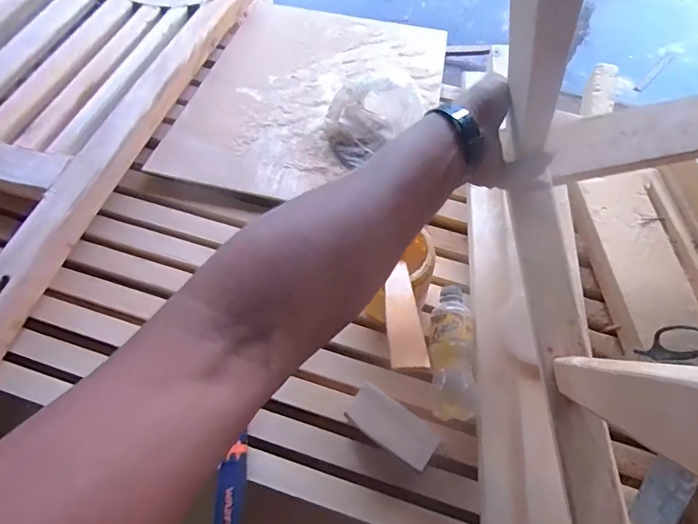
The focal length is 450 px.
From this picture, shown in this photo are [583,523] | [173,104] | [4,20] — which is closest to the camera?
[583,523]

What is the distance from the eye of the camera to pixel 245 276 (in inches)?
10.18

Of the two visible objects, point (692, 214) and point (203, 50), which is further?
point (203, 50)

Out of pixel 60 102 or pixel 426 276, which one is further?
pixel 60 102

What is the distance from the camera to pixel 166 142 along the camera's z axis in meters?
0.753

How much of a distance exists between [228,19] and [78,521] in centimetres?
84.2

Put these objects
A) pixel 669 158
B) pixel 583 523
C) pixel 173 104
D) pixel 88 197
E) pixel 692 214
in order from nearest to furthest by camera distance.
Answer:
pixel 583 523
pixel 669 158
pixel 692 214
pixel 88 197
pixel 173 104

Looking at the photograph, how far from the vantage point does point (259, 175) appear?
2.381ft

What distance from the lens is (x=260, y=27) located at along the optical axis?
2.815ft

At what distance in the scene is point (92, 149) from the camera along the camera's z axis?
691 mm

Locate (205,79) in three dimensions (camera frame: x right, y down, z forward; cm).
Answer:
(-24.7, -31.7, 80.0)

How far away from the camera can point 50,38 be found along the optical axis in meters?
0.834

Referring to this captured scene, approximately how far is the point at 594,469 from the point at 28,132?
919 millimetres

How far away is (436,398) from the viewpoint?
0.545m

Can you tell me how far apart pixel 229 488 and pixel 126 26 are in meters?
0.812

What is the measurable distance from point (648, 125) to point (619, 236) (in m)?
0.166

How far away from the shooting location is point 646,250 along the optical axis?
57.4 centimetres

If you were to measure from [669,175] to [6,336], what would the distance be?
3.064ft

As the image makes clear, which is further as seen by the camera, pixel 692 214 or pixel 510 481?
pixel 692 214

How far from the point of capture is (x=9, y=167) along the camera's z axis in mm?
746

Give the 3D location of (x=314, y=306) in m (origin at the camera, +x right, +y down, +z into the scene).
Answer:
(-0.021, 0.028, 0.285)

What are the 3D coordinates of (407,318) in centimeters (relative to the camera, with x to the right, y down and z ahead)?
(5.4, 5.1, 40.3)

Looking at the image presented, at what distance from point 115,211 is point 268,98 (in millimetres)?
304
